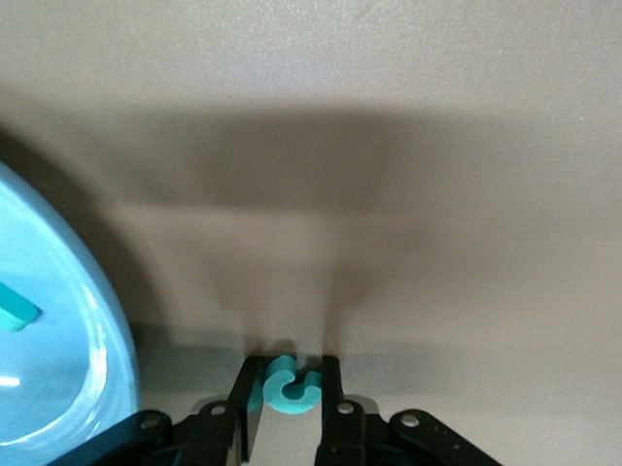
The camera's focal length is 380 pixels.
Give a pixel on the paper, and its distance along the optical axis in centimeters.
no paper in view
